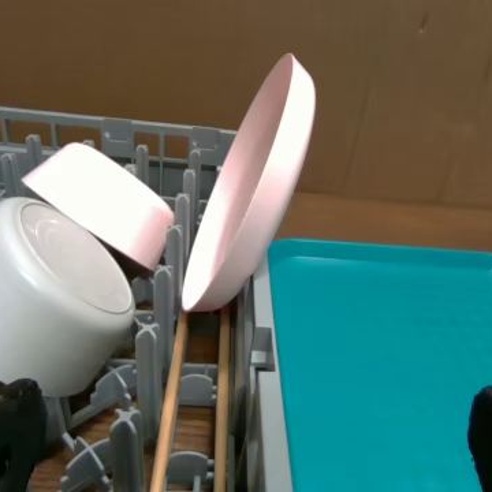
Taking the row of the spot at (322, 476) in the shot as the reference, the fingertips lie above it.
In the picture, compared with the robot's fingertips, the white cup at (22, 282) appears higher.
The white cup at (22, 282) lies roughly 15.1 centimetres from the fingertips.
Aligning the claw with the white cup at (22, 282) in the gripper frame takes 10.7 centimetres to the left and 3.0 centimetres down.
